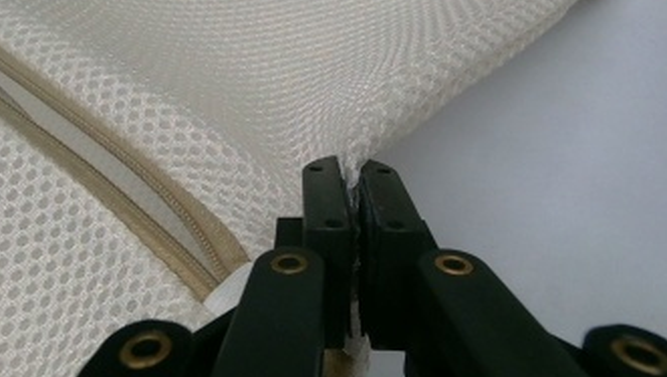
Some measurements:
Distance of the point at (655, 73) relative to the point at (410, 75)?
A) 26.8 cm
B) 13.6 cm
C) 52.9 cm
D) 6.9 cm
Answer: B
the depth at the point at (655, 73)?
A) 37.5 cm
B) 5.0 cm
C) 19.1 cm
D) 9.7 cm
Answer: C
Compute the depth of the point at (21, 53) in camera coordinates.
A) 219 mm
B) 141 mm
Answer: B
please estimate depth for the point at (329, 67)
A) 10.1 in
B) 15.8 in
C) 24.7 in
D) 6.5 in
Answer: D
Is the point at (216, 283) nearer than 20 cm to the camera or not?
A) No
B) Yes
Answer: B
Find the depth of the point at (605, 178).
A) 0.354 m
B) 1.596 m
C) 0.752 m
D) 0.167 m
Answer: D
